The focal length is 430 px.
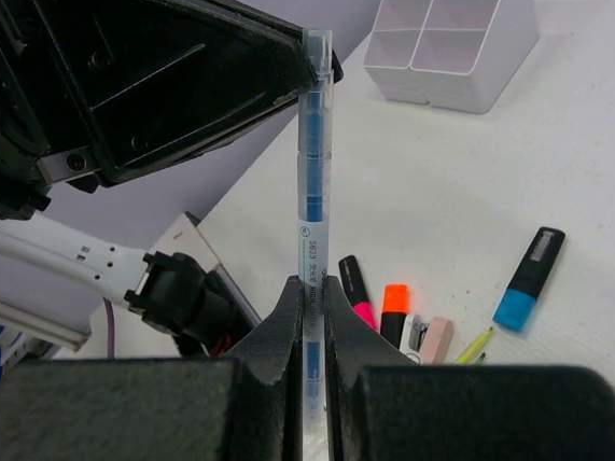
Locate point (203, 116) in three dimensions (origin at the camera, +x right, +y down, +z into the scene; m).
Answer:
(-0.032, -0.035, 0.131)

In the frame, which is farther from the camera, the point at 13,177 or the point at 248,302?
the point at 248,302

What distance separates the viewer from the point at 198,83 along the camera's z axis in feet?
0.420

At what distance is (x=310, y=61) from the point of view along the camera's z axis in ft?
0.370

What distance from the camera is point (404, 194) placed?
53.4 cm

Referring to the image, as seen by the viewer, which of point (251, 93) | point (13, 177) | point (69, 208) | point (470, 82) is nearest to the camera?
point (251, 93)

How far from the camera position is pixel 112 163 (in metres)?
0.145

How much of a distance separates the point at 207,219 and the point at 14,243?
1.202 ft

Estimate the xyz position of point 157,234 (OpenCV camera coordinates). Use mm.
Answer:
(-282, 7, 807)

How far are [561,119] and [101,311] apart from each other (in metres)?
0.796

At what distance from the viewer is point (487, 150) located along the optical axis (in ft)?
1.625

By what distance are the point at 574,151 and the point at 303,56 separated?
428 millimetres

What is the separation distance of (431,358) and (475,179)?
0.218 meters

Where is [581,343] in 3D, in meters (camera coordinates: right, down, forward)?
(0.226, 0.093, 0.341)

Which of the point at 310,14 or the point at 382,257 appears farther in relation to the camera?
the point at 310,14

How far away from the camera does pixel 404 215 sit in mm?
517

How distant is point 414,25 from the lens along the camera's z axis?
58.8 cm

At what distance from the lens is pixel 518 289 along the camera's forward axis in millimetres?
377

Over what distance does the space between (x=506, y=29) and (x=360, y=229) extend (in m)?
0.294

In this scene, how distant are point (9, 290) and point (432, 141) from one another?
2.316 ft

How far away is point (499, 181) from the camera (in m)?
0.464

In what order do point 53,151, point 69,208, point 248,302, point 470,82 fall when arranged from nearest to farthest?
point 53,151, point 470,82, point 248,302, point 69,208

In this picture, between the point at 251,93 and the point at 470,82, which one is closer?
the point at 251,93
